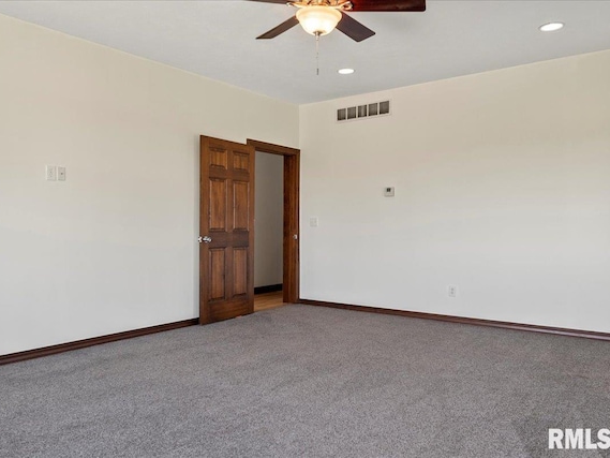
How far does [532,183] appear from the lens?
15.8 ft

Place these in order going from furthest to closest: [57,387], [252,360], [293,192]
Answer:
[293,192], [252,360], [57,387]

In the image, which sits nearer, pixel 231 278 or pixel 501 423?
pixel 501 423

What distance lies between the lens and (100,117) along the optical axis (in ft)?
13.8

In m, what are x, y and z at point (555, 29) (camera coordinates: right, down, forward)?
(2.08, -1.65, 3.90)

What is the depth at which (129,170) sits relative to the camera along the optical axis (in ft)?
14.5

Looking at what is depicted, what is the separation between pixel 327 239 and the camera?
6.27 meters

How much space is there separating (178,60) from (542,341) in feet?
14.5

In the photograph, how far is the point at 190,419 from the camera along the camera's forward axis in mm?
2509

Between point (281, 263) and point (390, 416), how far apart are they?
220 inches

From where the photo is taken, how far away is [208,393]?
9.57 ft

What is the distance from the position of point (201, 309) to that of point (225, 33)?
2.78 meters

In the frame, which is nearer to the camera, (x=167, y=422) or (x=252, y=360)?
(x=167, y=422)

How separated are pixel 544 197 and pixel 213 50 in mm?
3567

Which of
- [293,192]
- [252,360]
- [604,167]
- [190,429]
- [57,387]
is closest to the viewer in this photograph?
[190,429]

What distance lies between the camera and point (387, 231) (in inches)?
226

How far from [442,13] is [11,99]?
11.2 ft

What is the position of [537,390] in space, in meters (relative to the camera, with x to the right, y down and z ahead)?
(1.49, 1.04, 3.02)

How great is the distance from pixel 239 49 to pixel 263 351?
2.74m

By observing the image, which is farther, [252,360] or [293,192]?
[293,192]

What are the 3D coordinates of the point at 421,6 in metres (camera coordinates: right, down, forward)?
(0.69, -1.31, 2.77)

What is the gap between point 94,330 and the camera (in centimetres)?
414

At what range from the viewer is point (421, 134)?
5.51 m
